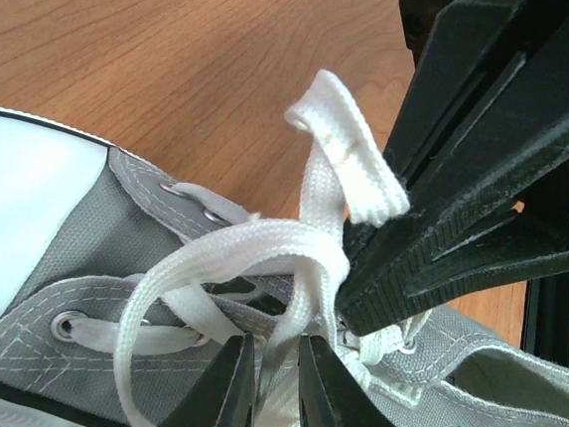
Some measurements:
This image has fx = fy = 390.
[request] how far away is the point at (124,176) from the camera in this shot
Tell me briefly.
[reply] The scene depth at the point at (124,176) is 4.4 in.
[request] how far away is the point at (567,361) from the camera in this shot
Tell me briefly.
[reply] The scene depth at the point at (567,361) is 9.5 in.
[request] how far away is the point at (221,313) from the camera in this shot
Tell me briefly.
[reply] The scene depth at the point at (221,313) is 4.4 in.
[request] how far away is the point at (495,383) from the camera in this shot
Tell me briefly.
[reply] The scene depth at the point at (495,383) is 6.8 in.
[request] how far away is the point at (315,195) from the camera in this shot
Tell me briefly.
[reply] The scene depth at the point at (315,195) is 3.1 in.
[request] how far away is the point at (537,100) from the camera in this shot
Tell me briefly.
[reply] The scene depth at the point at (537,100) is 2.9 in.
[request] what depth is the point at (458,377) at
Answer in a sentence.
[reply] The point at (458,377) appears at a camera distance of 6.8 in.
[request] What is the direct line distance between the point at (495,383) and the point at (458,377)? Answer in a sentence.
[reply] Between the point at (495,383) and the point at (458,377), the distance is 0.6 in.
